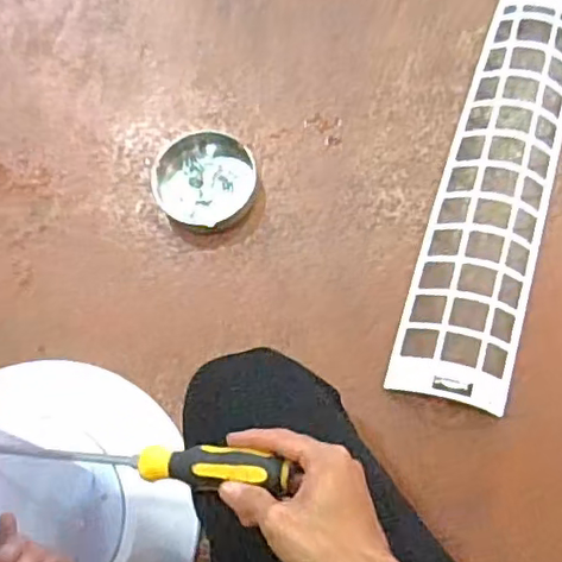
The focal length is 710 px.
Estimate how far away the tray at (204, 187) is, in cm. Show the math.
Edges: (151, 181), (259, 181)
Real span ≈ 13.0 cm
Span in the image = 259 − 151 = 108 px
Depth = focal length × real span / span in the image = 710 × 13.0 / 108 = 85.5 cm
